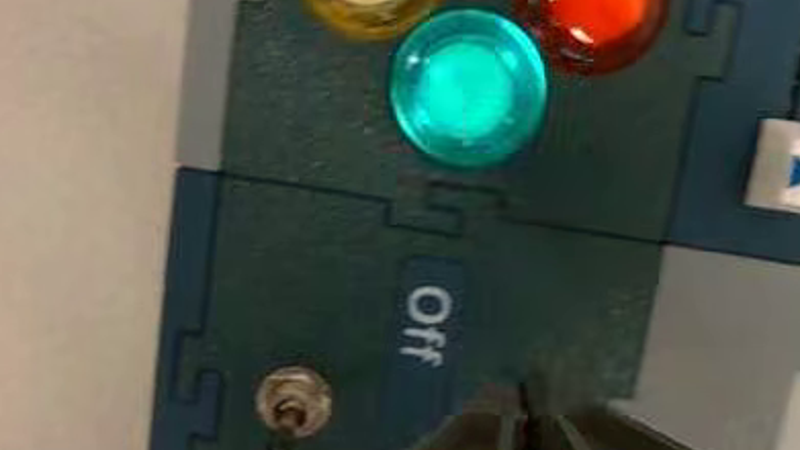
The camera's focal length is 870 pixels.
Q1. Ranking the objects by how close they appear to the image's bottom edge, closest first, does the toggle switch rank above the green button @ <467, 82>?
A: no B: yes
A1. B

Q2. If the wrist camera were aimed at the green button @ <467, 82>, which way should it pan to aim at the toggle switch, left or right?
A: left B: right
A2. A

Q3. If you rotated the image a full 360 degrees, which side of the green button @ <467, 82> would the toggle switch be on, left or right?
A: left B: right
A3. A

